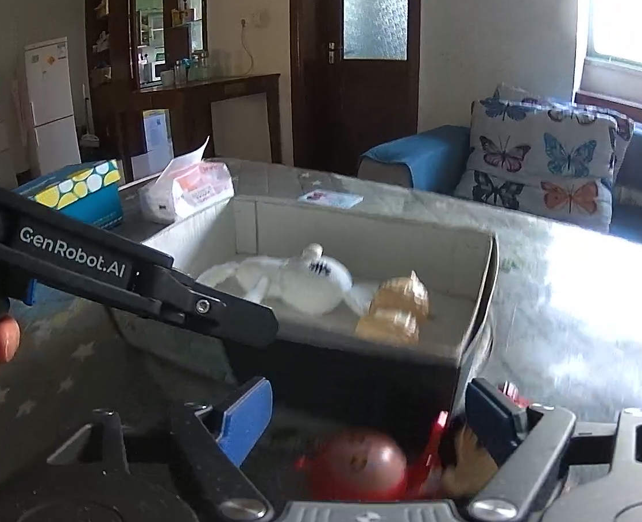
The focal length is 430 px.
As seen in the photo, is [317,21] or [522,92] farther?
[317,21]

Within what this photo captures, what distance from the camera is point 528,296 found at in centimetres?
38.6

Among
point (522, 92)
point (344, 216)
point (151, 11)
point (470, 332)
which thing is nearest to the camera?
point (470, 332)

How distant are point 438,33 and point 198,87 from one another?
1.31 m

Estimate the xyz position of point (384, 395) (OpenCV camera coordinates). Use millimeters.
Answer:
(35, 76, 231)

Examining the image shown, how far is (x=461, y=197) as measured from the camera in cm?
156.8

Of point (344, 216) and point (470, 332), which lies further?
point (344, 216)

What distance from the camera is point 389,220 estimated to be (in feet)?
1.29

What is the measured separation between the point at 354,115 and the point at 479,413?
8.651 feet

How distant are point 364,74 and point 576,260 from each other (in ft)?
7.46

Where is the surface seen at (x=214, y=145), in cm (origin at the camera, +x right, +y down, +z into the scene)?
(-84.8, -90.5, 320.1)

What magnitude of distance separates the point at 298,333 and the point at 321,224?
20.5 centimetres

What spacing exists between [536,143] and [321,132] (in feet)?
5.31

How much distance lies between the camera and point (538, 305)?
370mm

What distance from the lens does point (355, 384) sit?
23.5 cm

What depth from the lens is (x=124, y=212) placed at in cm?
64.7

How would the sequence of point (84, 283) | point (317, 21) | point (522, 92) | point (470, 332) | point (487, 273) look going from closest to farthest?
point (84, 283), point (470, 332), point (487, 273), point (522, 92), point (317, 21)

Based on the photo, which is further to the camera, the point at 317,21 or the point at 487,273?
the point at 317,21

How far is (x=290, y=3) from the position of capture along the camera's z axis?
2.31 metres

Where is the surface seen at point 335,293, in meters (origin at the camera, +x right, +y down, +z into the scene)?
(0.012, 0.026, 0.344)

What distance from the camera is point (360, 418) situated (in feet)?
0.82

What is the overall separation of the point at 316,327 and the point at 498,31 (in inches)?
79.24

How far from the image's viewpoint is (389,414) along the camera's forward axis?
0.24 m
